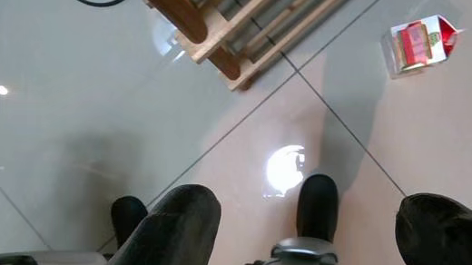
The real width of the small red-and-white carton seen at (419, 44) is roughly 7 cm.
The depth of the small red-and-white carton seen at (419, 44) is 54 cm.
